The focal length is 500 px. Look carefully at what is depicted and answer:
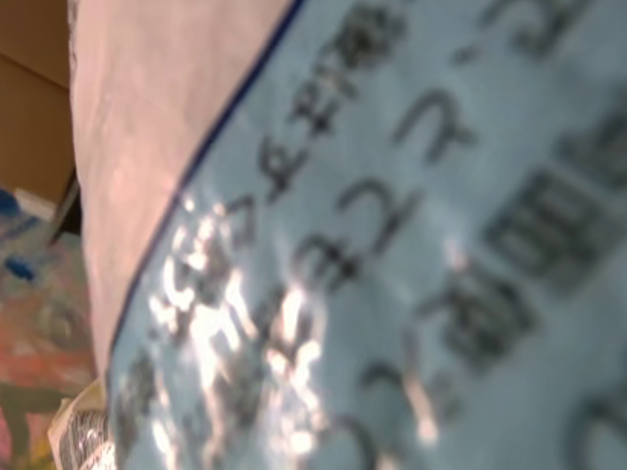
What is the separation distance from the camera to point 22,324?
0.940 metres

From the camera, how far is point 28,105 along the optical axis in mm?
744

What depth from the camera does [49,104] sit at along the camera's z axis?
753mm

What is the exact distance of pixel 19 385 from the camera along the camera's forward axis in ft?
3.312

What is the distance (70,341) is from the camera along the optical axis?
0.992 metres

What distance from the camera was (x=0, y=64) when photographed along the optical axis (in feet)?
2.310

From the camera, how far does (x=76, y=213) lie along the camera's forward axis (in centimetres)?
41.0
